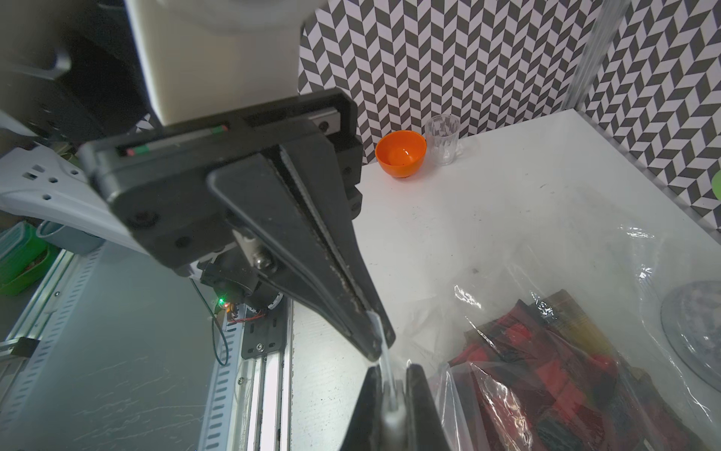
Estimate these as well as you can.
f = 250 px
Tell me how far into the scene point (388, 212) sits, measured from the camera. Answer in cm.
approx. 53.3cm
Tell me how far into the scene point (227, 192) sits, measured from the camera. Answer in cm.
approx. 8.5cm
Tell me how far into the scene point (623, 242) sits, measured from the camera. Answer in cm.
approx. 43.1cm
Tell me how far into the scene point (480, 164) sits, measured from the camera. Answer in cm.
approx. 57.7cm
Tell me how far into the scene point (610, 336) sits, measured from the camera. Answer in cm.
approx. 35.1cm
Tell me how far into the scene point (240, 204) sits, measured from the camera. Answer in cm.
approx. 8.6cm
